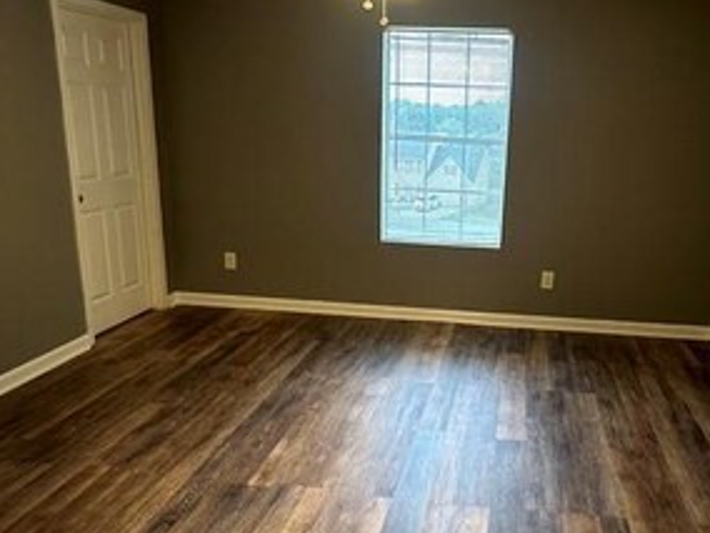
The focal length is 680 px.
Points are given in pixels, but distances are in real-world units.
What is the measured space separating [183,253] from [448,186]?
203 centimetres

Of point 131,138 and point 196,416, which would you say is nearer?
point 196,416

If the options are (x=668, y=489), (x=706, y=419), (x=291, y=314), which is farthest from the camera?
(x=291, y=314)

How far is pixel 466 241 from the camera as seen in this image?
478 cm

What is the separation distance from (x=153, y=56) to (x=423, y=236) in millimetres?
2193

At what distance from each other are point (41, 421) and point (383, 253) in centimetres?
239

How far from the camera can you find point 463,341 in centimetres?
441

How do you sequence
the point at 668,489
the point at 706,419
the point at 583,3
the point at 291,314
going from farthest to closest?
the point at 291,314 > the point at 583,3 > the point at 706,419 > the point at 668,489

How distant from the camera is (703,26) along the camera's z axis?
404cm

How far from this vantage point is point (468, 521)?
2.40 m

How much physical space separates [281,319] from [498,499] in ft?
8.82

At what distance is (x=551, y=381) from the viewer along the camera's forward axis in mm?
3717

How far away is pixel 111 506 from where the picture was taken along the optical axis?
8.60 ft

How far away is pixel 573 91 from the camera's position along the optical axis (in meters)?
4.32

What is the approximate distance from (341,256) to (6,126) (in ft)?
7.05

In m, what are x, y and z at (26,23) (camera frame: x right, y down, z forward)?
(-1.61, -1.21, 3.80)

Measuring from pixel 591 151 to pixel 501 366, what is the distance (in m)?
1.59

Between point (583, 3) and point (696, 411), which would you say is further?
point (583, 3)

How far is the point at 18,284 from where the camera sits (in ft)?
12.6

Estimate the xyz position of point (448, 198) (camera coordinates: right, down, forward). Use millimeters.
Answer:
(700, -469, 4797)

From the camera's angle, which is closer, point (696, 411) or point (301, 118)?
point (696, 411)

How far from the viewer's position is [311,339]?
449 cm

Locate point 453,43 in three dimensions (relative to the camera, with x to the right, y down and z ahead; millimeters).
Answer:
(695, -1473, 4557)
